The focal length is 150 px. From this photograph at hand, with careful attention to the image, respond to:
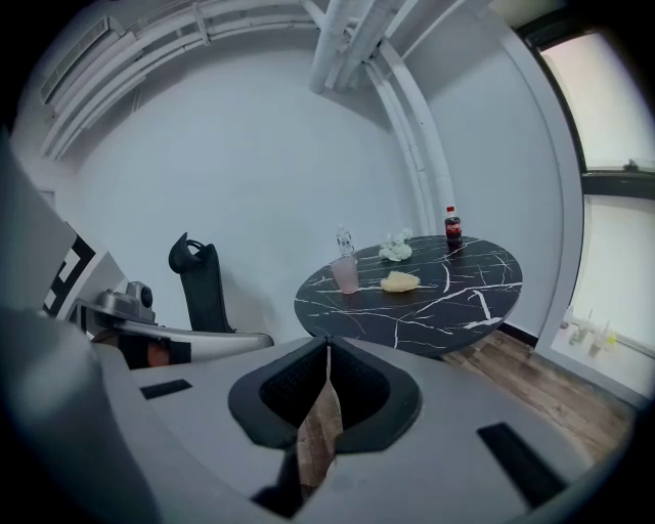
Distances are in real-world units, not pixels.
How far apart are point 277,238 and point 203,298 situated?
0.559m

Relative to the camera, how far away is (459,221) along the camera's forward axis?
465 millimetres

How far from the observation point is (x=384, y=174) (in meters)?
1.065

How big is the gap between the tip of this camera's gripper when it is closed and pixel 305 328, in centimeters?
28.3

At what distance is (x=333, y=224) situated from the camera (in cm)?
104.5

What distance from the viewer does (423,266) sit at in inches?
18.37

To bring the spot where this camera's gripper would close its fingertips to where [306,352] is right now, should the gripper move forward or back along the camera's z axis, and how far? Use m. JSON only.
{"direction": "back", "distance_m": 0.025}

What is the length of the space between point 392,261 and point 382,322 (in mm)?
357

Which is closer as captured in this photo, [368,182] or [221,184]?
[221,184]

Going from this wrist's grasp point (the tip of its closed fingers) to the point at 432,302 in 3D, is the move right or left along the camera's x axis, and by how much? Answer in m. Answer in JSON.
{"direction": "right", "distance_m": 0.232}

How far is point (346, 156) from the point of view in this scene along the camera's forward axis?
0.984 m

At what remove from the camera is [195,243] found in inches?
26.69

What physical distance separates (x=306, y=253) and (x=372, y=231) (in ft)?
1.660

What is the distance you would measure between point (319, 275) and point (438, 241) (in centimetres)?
59.3

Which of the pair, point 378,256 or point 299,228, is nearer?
point 378,256

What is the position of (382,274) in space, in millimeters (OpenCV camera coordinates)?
(181, 47, 516)

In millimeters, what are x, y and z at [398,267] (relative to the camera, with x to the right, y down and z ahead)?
(246, 23, 526)

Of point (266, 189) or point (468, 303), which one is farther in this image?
point (266, 189)

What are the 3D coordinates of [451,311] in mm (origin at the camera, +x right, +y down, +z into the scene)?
(239, 99, 249)

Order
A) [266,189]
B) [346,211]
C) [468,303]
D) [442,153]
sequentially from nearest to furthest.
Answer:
[468,303] → [442,153] → [266,189] → [346,211]

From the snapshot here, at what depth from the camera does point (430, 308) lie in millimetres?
283

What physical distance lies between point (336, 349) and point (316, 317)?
1.022 ft

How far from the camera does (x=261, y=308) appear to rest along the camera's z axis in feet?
3.348

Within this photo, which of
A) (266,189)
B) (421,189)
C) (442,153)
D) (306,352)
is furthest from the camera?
(266,189)

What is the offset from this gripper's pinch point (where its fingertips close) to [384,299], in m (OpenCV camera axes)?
(0.146, 0.045, 0.271)

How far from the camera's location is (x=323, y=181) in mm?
982

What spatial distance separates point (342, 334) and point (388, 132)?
1.480m
